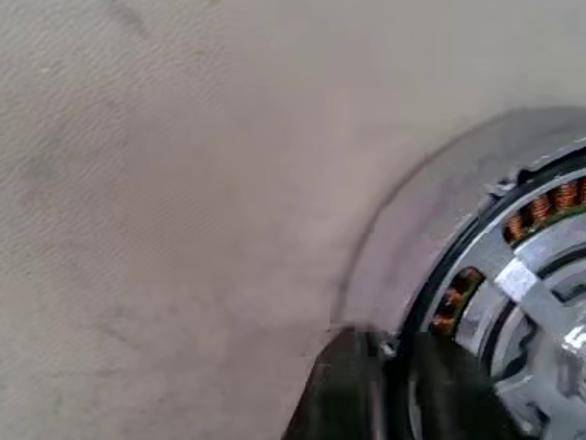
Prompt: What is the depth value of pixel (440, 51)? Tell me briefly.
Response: Estimated at 0.107m.

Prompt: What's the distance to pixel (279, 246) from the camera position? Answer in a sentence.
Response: It's 0.108m away.

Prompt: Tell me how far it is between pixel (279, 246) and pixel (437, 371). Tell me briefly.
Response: Looks like 0.036m.

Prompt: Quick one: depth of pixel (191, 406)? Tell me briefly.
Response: Close to 0.112m.

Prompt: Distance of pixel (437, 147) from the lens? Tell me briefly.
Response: Maybe 0.112m.

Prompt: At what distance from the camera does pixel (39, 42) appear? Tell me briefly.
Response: 0.086m from the camera.

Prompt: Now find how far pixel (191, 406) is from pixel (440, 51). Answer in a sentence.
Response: That's roughly 0.078m.

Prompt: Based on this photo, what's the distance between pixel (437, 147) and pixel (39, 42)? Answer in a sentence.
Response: I'd say 0.067m.

